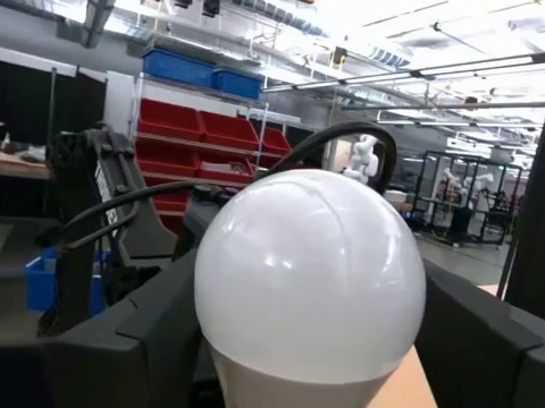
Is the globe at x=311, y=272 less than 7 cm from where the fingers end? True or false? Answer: true
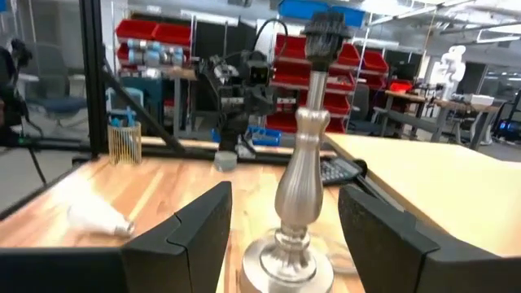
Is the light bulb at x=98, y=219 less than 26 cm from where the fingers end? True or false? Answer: false
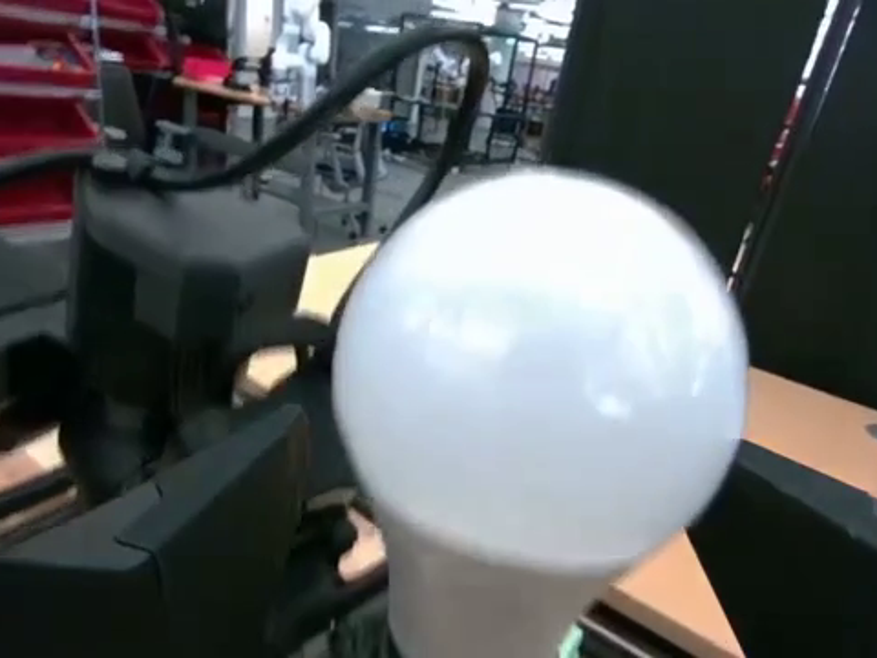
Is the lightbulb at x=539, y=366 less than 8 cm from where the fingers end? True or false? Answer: true
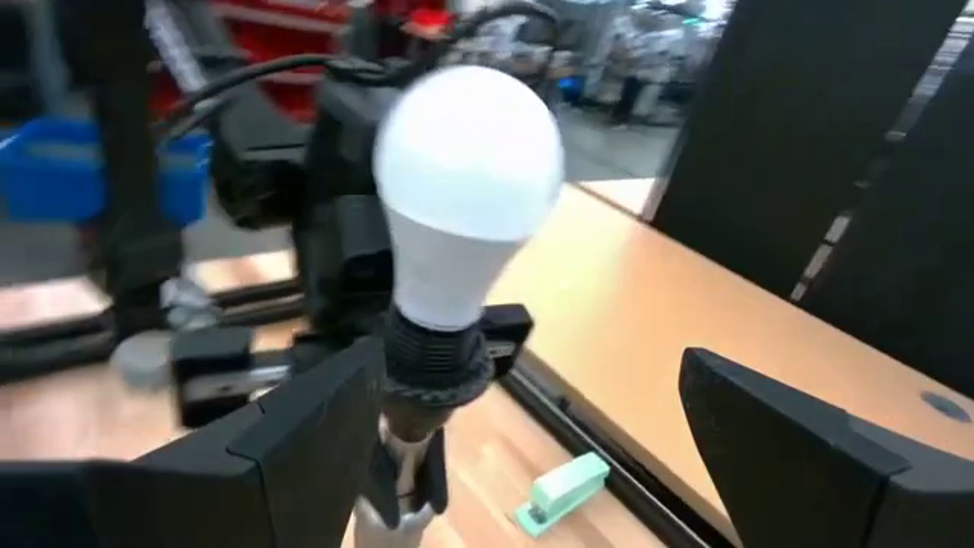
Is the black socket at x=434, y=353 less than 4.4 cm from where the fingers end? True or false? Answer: false
